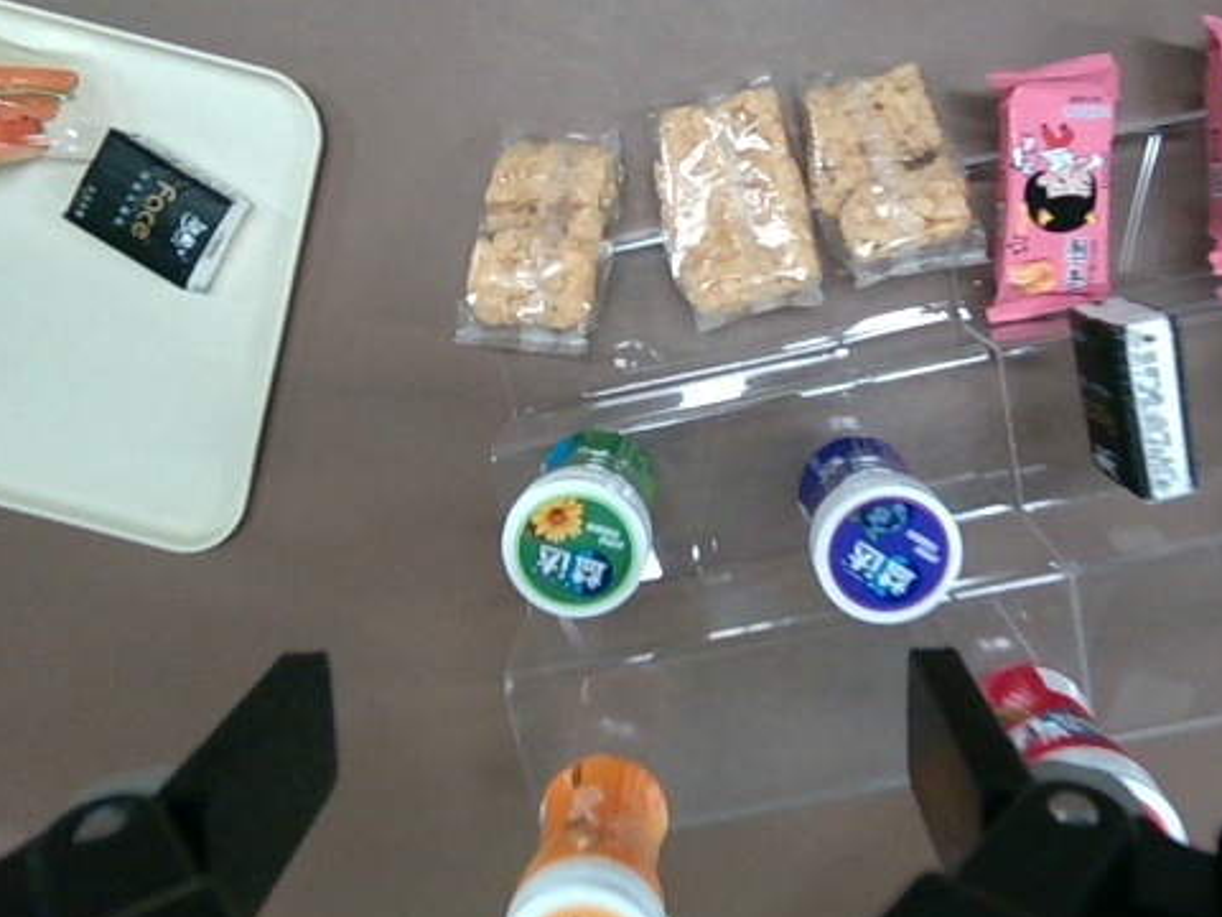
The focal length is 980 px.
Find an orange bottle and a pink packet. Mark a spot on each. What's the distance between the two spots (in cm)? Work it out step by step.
Orange bottle: pixel (604, 816), depth ~ 35.9 cm
Pink packet: pixel (1055, 105), depth ~ 44.4 cm
Gap across the image ~ 34.2 cm
Depth gap = 44.4 - 35.9 = 8.5 cm
Straight-line distance = sqrt(gap across the image**2 + depth gap**2) = sqrt(34.2**2 + 8.5**2) = 35.2 cm
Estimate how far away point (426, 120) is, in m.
0.514
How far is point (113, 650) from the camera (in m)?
0.550
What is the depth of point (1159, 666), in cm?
51.6
